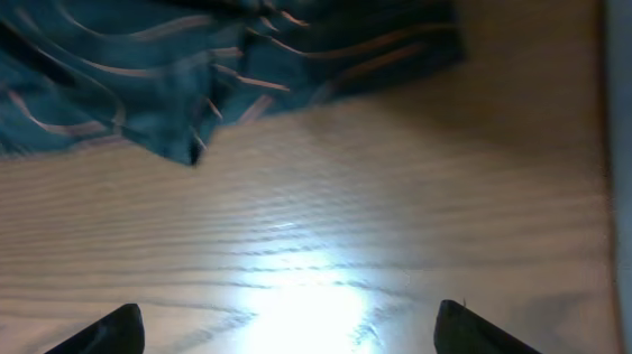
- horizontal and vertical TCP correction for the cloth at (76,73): 12 cm left, then 5 cm up
